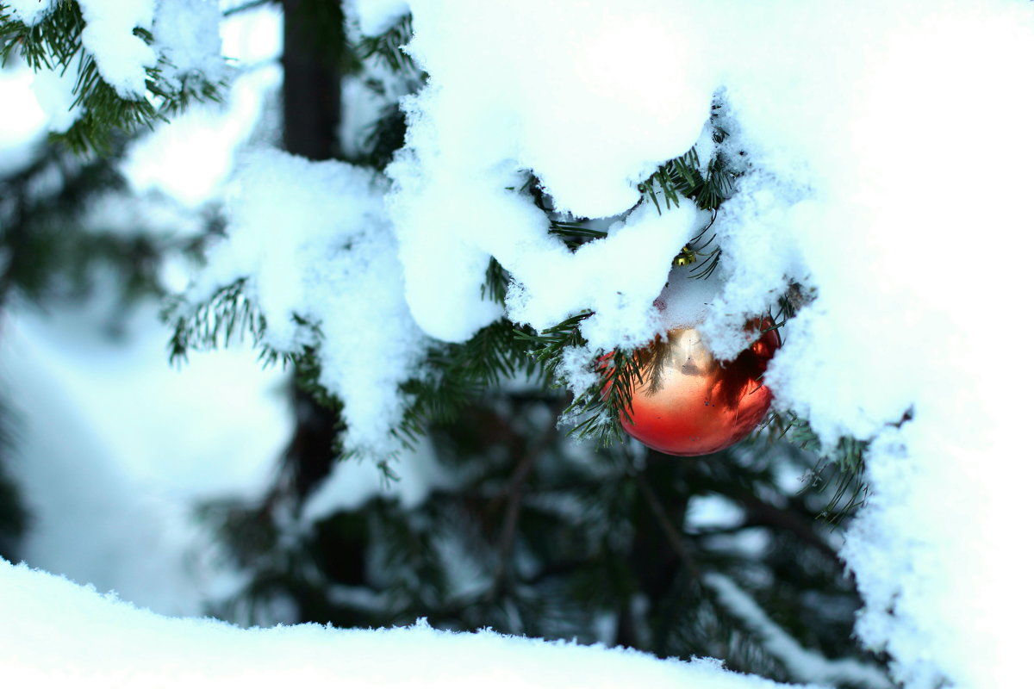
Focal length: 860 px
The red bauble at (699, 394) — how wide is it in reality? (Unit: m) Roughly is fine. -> roughly 0.07 m
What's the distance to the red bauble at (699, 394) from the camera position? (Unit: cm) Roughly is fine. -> roughly 34 cm
